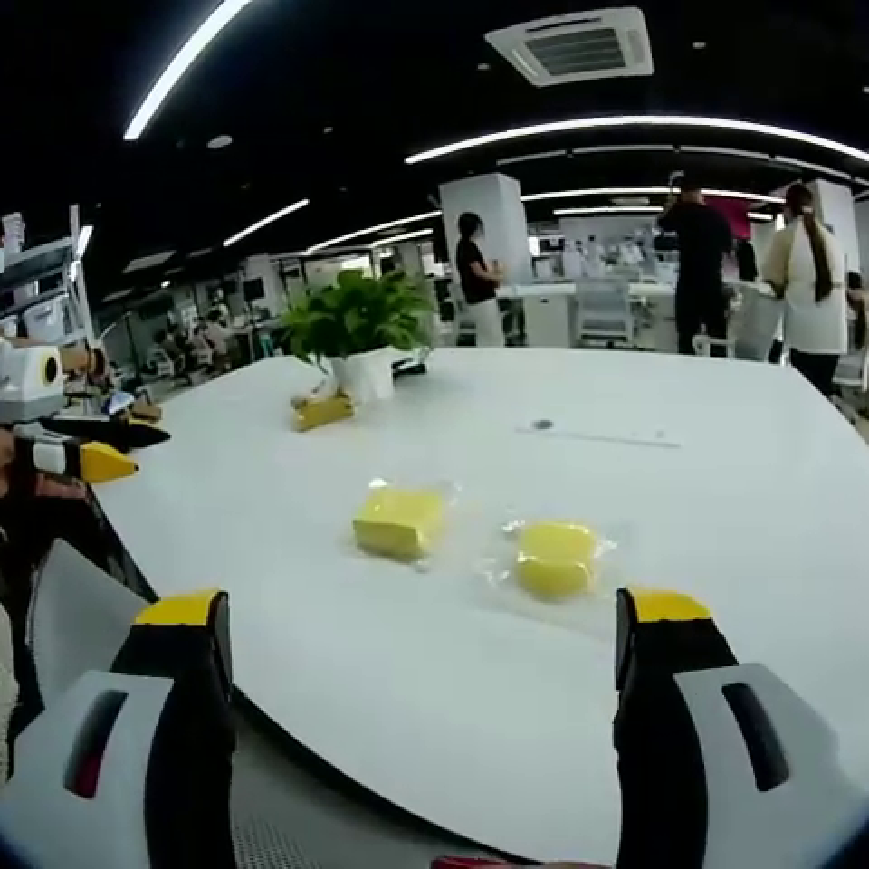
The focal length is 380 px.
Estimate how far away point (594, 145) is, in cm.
375.5
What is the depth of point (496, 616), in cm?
30.9
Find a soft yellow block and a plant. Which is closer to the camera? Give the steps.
Soft yellow block: at (397, 524), depth: about 40.0 cm
Plant: at (357, 315), depth: about 78.6 cm
Depths: 40.0 < 78.6
Closer to the camera: soft yellow block
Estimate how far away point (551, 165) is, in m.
4.58
